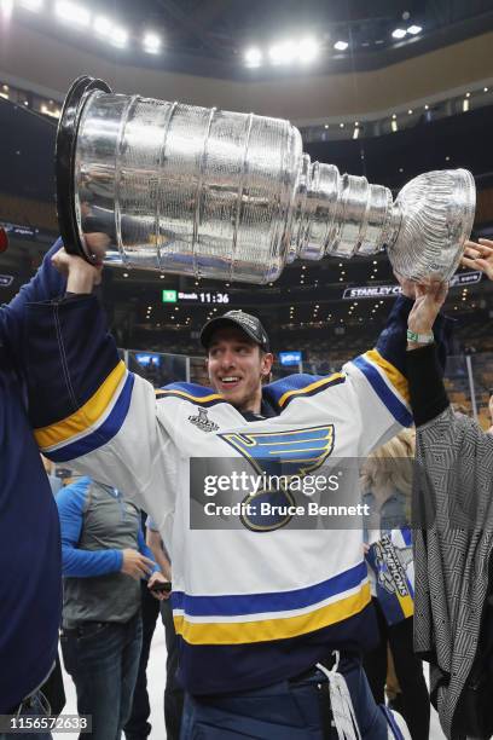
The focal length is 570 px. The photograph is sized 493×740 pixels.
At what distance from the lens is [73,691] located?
2.86 m

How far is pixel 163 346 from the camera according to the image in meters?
16.7

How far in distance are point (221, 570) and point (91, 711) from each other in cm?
113

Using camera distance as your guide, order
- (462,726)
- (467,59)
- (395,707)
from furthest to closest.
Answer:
(467,59) → (395,707) → (462,726)

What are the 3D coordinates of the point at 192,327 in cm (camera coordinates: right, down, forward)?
(-158, -126, 1677)

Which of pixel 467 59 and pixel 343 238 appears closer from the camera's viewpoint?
pixel 343 238

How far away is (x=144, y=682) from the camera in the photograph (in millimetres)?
2346

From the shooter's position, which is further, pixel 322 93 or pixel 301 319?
pixel 301 319

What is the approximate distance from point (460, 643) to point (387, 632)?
1.15m

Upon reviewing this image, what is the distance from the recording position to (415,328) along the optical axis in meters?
1.09

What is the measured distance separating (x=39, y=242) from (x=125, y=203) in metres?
13.1

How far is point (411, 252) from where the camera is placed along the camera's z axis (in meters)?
0.93

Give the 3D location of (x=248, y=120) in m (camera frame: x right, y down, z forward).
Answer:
(0.00, -0.37, 0.86)

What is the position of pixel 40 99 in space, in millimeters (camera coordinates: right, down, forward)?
(-4008, -5254, 11125)

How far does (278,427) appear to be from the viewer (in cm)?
109

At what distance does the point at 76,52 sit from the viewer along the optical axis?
428 inches

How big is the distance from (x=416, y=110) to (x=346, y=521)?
547 inches

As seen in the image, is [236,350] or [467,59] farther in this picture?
[467,59]

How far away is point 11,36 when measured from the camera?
32.2 ft

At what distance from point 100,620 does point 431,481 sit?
4.20 ft

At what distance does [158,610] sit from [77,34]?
37.2 ft

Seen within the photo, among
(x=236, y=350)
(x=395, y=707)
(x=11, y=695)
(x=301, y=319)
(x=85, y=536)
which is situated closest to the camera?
(x=11, y=695)

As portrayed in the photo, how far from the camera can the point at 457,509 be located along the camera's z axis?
1.11 meters
